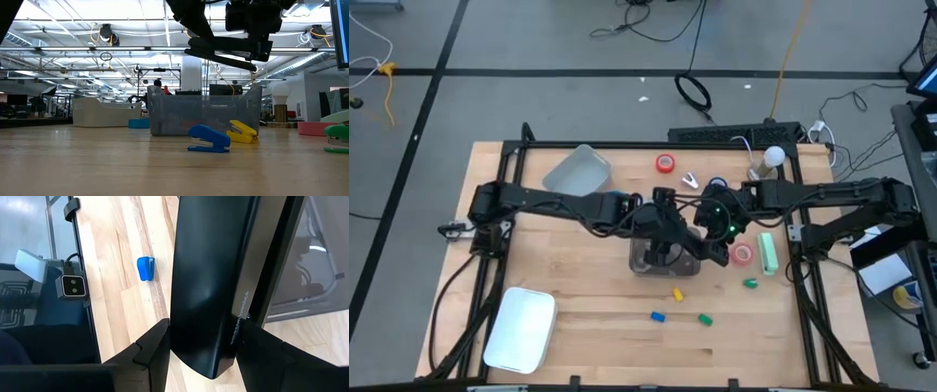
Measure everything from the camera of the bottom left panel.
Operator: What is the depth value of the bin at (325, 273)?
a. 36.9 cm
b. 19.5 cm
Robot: b. 19.5 cm
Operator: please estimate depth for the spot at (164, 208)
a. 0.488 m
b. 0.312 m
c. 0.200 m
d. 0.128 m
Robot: b. 0.312 m
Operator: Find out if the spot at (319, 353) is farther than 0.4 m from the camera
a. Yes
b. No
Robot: b. No
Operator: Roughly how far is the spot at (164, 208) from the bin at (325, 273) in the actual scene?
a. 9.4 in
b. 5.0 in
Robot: a. 9.4 in
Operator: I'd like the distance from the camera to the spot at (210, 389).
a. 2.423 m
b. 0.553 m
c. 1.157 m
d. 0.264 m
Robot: d. 0.264 m
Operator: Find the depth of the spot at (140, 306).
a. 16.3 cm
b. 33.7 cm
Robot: b. 33.7 cm
